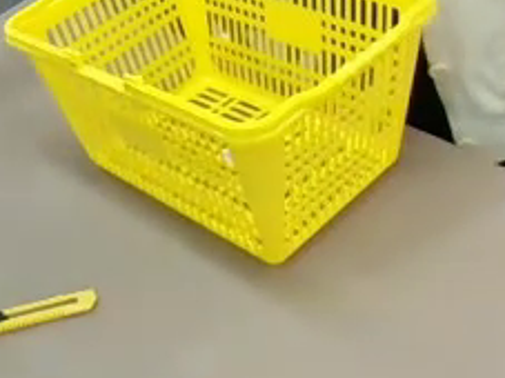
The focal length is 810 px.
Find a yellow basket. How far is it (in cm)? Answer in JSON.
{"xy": [228, 72], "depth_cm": 91.1}
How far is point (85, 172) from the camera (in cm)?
87.9
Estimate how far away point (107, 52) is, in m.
0.843
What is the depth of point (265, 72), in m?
0.863
